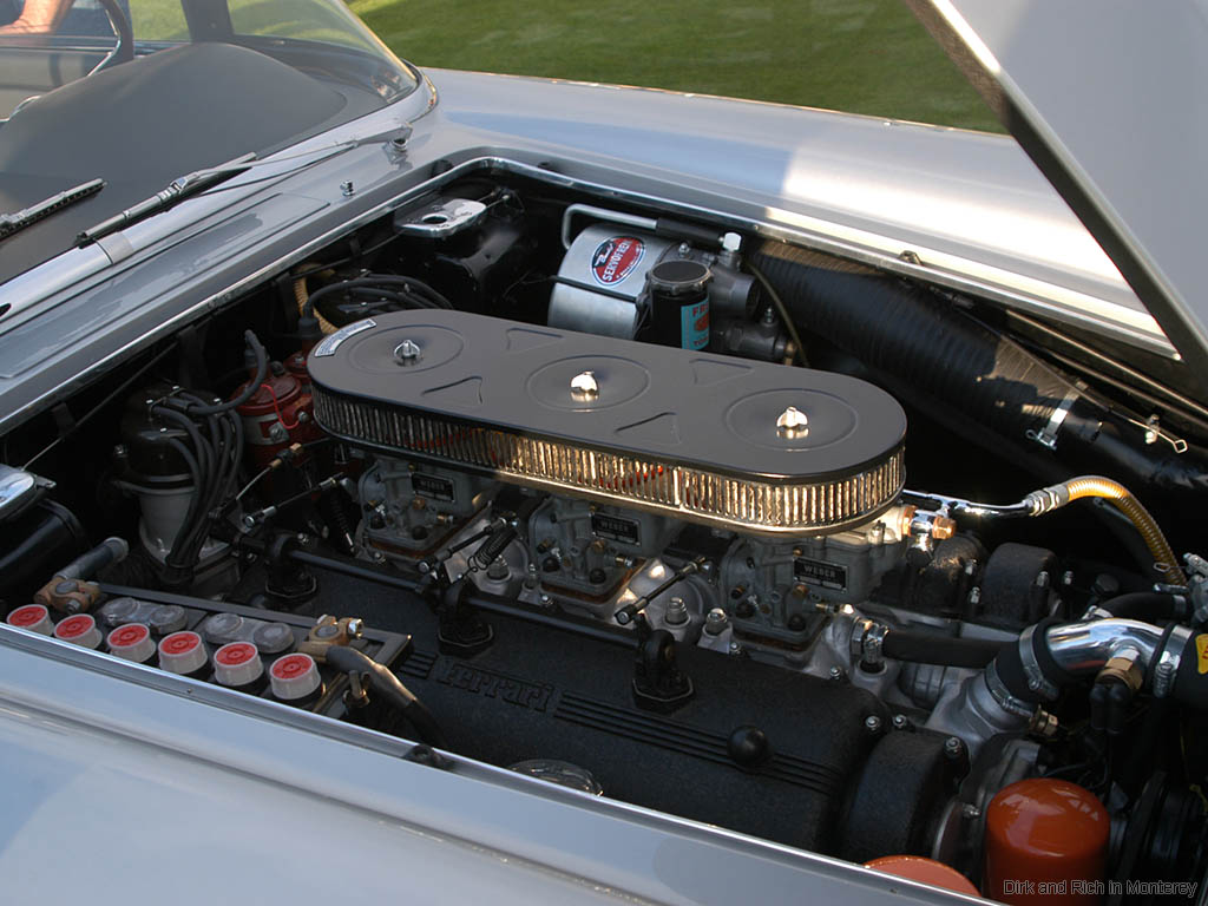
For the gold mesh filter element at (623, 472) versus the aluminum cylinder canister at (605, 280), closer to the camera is the gold mesh filter element.
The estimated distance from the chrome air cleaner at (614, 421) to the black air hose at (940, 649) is 1 foot.
